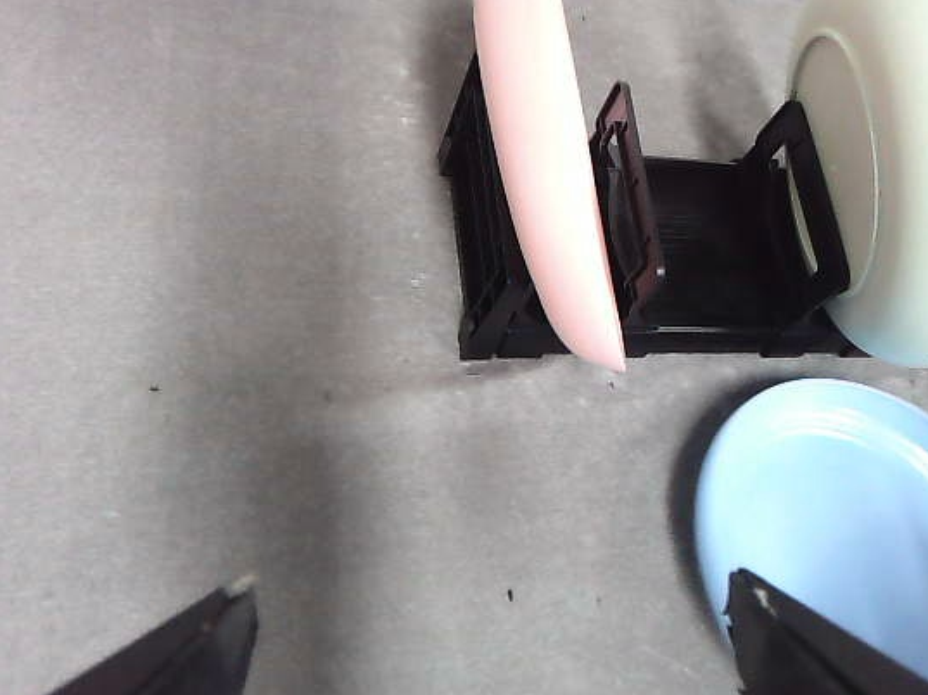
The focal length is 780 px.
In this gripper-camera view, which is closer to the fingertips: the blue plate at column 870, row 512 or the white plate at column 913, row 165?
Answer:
the white plate
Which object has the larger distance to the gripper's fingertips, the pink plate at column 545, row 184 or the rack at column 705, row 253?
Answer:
the rack
